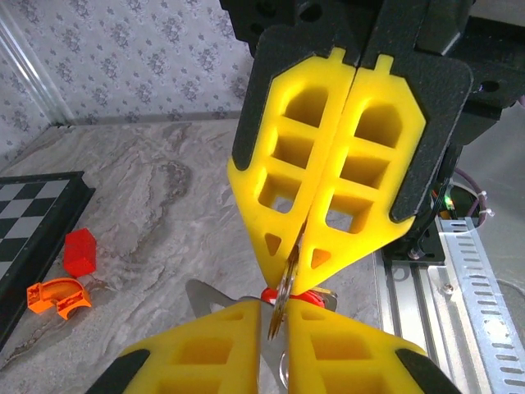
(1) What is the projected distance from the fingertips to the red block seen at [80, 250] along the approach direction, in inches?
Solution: 11.2 in
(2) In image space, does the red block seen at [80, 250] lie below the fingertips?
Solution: No
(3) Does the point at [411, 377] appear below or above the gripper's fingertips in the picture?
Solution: Below
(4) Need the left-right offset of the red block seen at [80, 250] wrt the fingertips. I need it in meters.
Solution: Left by 0.254 m
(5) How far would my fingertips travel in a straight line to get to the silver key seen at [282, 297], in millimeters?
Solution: 12 mm
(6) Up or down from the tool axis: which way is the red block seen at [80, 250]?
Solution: Down
